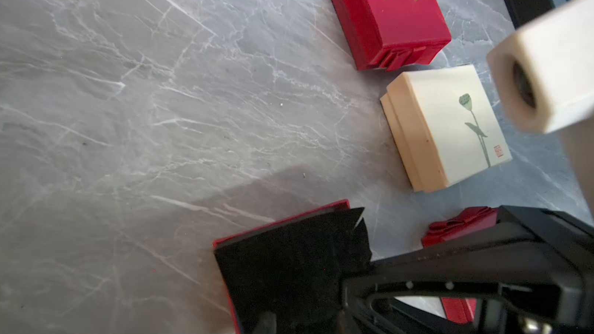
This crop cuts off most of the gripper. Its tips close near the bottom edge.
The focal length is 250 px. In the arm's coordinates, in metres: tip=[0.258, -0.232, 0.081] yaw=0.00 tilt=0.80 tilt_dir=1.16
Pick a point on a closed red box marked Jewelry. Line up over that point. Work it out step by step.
Closed red box marked Jewelry: pixel (387, 16)
Going straight down, the gripper lands at: (288, 310)
Offset right in the image ≈ 0.079 m
Offset up in the image ≈ 0.191 m
Image right, in the arm's axes = (cos(yaw), sin(yaw)) = (cos(0.00), sin(0.00)) = (1.000, 0.000)
Image up, in the arm's axes = (-sin(yaw), cos(yaw)) = (0.000, 1.000)
Move = offset right × image right + offset up × image up = 0.079 × (1.000, 0.000) + 0.191 × (0.000, 1.000) = (0.079, 0.191) m
Goal = tip + move = (0.258, -0.232) + (0.079, 0.191) = (0.337, -0.041) m
Length of the move = √(0.079² + 0.191²) = 0.207 m
Lined up to begin with (within 0.02 m)? 0.207 ≥ 0.02, so no
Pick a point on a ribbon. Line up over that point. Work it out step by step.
Ribbon: pixel (460, 227)
Going straight down, the gripper lands at: (288, 310)
Offset right in the image ≈ 0.155 m
Offset up in the image ≈ 0.042 m
Image right, in the arm's axes = (cos(yaw), sin(yaw)) = (cos(0.00), sin(0.00)) = (1.000, 0.000)
Image up, in the arm's axes = (-sin(yaw), cos(yaw)) = (0.000, 1.000)
Move = offset right × image right + offset up × image up = 0.155 × (1.000, 0.000) + 0.042 × (0.000, 1.000) = (0.155, 0.042) m
Goal = tip + move = (0.258, -0.232) + (0.155, 0.042) = (0.413, -0.190) m
Length of the move = √(0.155² + 0.042²) = 0.161 m
Lined up to begin with (within 0.02 m)? 0.161 ≥ 0.02, so no
